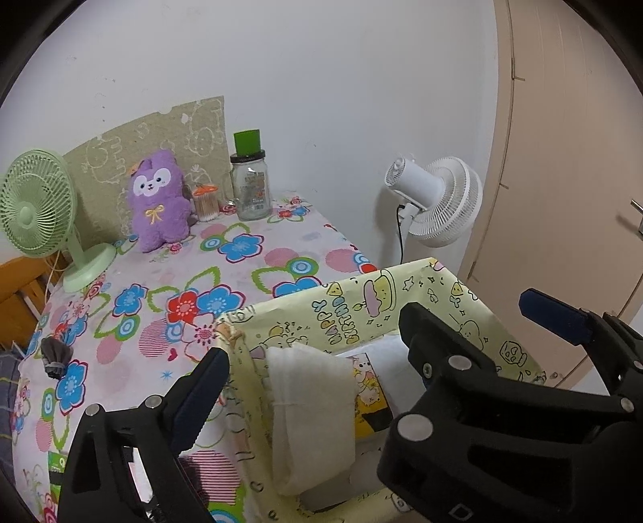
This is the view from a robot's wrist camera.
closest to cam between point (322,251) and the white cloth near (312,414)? Pretty sure it's the white cloth near (312,414).
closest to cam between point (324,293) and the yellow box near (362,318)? Pretty sure it's point (324,293).
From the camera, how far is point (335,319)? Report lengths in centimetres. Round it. Point (335,319) sits about 20 centimetres away.
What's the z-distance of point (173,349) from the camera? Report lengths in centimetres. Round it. It's 25 centimetres away.
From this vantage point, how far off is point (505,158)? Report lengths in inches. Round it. Point (505,158) sits about 29 inches away.
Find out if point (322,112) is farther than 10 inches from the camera Yes
